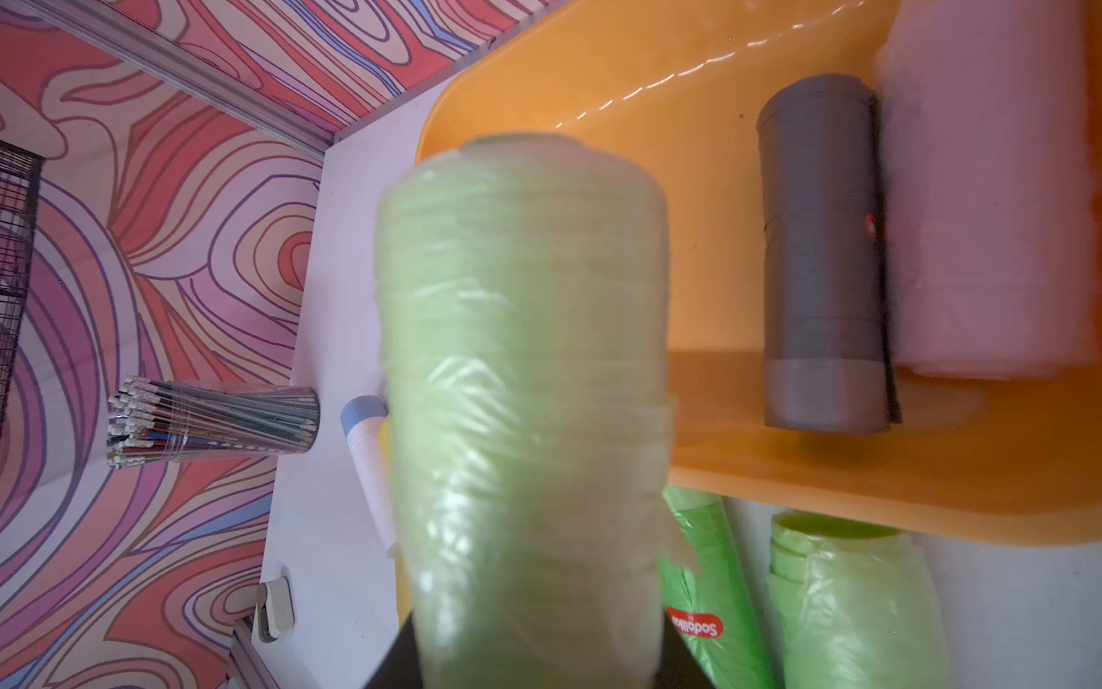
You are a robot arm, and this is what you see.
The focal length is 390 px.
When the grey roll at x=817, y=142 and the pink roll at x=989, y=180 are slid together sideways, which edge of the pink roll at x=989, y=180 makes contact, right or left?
left
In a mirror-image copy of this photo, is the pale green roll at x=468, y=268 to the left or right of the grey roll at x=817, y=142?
right
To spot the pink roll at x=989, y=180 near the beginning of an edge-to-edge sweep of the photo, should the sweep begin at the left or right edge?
right
